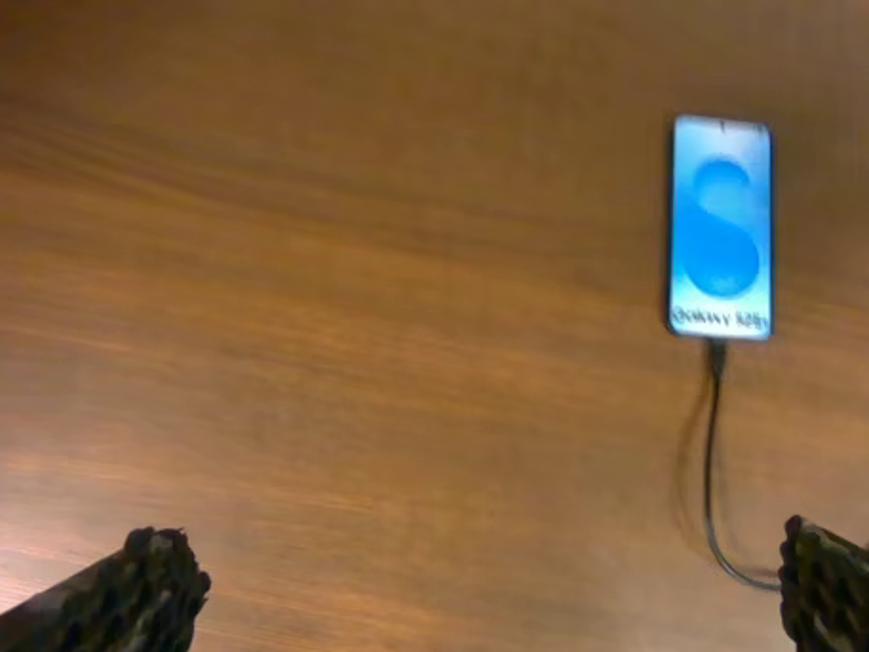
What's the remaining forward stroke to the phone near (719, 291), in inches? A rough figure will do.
about 13 inches
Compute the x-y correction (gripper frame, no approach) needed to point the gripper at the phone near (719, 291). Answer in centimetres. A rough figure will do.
15 centimetres to the right / 8 centimetres down
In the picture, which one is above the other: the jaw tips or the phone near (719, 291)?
the phone near (719, 291)
